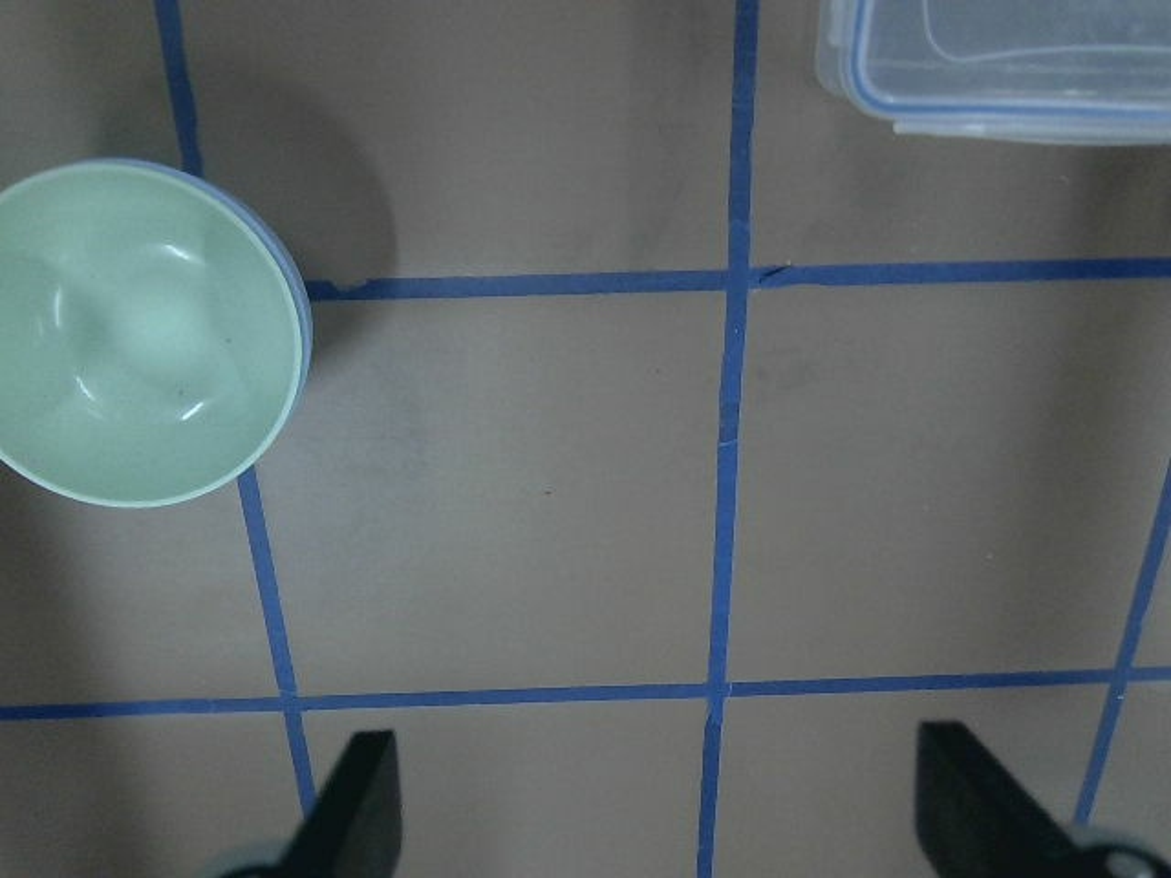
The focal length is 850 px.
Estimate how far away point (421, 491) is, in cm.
44.0
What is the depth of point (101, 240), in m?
0.371
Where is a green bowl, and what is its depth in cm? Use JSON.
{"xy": [156, 328], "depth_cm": 39.4}
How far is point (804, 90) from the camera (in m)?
0.371
